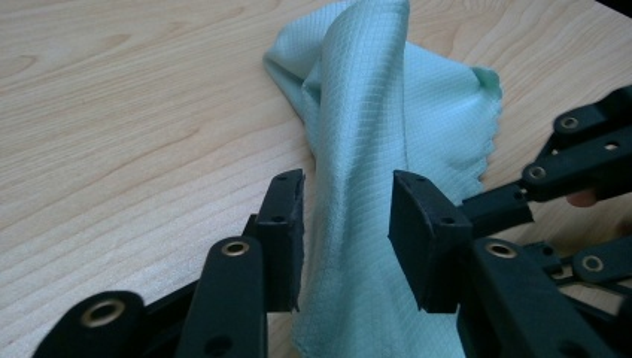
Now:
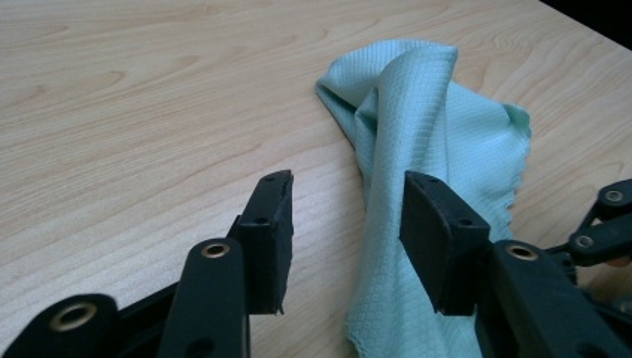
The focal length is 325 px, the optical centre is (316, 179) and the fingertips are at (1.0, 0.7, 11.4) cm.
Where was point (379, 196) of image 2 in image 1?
[324, 176]
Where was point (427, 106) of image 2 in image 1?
[375, 66]
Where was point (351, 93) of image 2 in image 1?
[298, 64]
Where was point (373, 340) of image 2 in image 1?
[321, 346]
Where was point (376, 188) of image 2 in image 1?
[321, 167]
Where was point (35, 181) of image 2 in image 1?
out of view
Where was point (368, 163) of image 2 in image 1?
[316, 140]
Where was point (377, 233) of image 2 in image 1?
[324, 219]
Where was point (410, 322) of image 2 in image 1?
[362, 317]
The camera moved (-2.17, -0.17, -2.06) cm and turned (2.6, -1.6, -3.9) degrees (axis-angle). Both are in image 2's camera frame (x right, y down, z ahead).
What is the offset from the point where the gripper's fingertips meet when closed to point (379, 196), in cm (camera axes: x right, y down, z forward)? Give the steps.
Match in image 1: (324, 176)
Lens distortion: small
Corrected for the turn = (324, 176) rotated by (-2.6, 1.6, 3.9) degrees = (333, 192)
Parallax in x = 333 − 379 = -46 px
Pixels from centre = 333 − 316 = 17 px
Depth = (focal length × move right − pixels from centre × move ahead) ÷ parallax = (325 × (-2.17) − 17 × (-2.06)) ÷ (-46) = (-705.25 − (-35.02)) ÷ (-46) = -670.23 ÷ (-46) = 14.6 cm
Right of the camera = (x − centre x) × depth ÷ focal length = (379 − 316) × 14.6 ÷ 325 = 2.8 cm
Down from the camera = (y − centre y) × depth ÷ focal length = (196 − 179) × 14.6 ÷ 325 = 0.8 cm
From the fingertips = (right, down, depth) − fingertips = (2.8, 0.8, 14.6) − (1.0, 0.7, 11.4) = (1.8, 0.1, 3.2) cm
Is that point where the fingertips would close? no
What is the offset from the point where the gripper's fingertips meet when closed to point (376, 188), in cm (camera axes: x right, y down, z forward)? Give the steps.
Match in image 1: (321, 167)
Lens distortion: small
Corrected for the turn = (321, 167) rotated by (-2.6, 1.6, 3.9) degrees = (330, 182)
Parallax in x = 330 − 376 = -46 px
Pixels from centre = 330 − 316 = 14 px
Depth = (focal length × move right − pixels from centre × move ahead) ÷ parallax = (325 × (-2.17) − 14 × (-2.06)) ÷ (-46) = (-705.25 − (-28.84)) ÷ (-46) = -676.41 ÷ (-46) = 14.7 cm
Right of the camera = (x − centre x) × depth ÷ focal length = (376 − 316) × 14.7 ÷ 325 = 2.7 cm
Down from the camera = (y − centre y) × depth ÷ focal length = (188 − 179) × 14.7 ÷ 325 = 0.4 cm
From the fingertips = (right, down, depth) − fingertips = (2.7, 0.4, 14.7) − (1.0, 0.7, 11.4) = (1.7, -0.3, 3.3) cm
Is that point where the fingertips would close? no
